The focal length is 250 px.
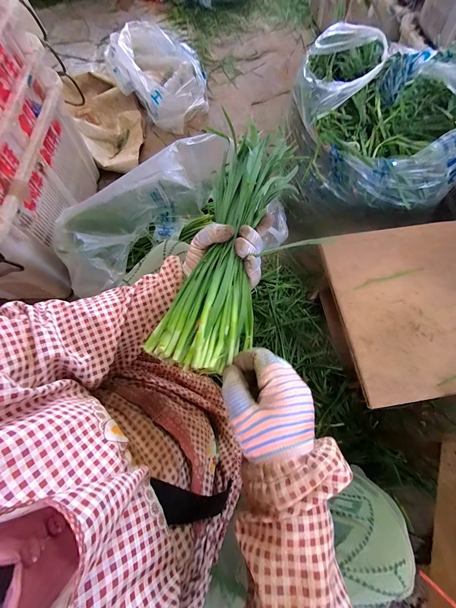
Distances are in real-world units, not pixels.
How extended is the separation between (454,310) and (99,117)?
1.50m

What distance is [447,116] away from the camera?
591mm

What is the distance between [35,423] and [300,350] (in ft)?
1.97

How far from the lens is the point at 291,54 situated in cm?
147.7

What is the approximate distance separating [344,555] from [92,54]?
2.20 meters

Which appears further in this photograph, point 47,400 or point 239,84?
point 239,84

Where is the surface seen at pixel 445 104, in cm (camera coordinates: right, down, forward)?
(53.2, -48.9, 60.1)

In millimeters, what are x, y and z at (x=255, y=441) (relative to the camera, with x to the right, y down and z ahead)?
(23, 114, 207)

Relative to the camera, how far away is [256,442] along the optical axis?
20.7 centimetres

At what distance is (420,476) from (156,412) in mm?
796

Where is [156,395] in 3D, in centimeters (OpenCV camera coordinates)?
(-10.1, 13.0, 36.2)

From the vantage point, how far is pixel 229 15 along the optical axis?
5.184 ft

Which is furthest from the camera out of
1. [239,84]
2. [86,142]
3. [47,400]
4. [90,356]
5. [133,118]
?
[239,84]

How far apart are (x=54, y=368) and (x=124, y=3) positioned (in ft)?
8.61

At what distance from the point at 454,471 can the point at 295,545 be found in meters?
0.40

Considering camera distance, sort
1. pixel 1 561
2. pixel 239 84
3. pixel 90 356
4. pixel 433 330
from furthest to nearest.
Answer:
pixel 239 84 → pixel 433 330 → pixel 90 356 → pixel 1 561

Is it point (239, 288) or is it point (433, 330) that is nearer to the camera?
point (239, 288)

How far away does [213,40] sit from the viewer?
57.98 inches

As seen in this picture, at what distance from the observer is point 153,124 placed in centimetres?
120.3

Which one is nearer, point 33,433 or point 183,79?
point 33,433

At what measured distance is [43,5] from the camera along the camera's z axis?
59.74 inches

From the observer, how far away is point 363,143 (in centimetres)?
62.6

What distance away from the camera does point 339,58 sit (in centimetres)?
66.7
